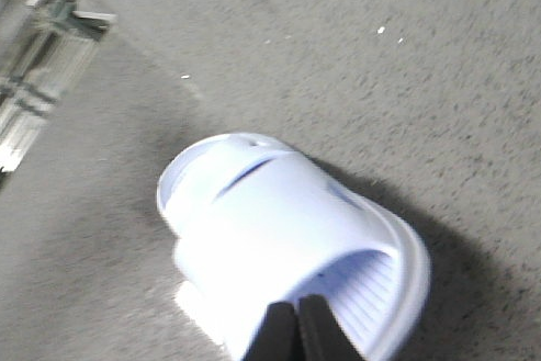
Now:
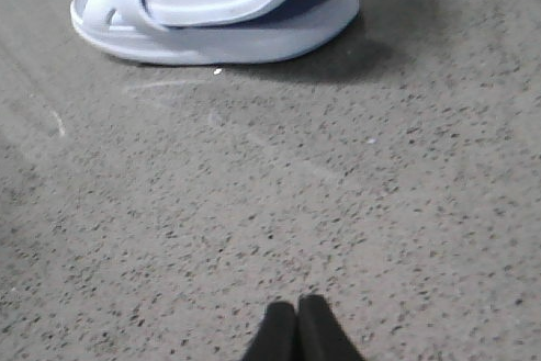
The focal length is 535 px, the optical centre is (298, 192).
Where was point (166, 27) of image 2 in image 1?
hidden
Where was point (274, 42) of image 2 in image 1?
hidden
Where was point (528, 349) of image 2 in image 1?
out of view
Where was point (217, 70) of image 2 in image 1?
hidden
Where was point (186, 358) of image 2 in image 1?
out of view
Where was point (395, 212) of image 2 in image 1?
out of view
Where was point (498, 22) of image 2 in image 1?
out of view
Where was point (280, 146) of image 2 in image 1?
out of view
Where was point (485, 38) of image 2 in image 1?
out of view
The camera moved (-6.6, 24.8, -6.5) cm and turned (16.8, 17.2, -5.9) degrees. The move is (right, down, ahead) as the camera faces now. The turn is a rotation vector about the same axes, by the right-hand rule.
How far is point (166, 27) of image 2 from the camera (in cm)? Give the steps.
In image 1: hidden, so can't triangulate
Depth by eye ≈ 34.2 cm
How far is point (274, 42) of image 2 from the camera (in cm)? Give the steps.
In image 1: hidden, so can't triangulate
Depth by eye ≈ 31.0 cm
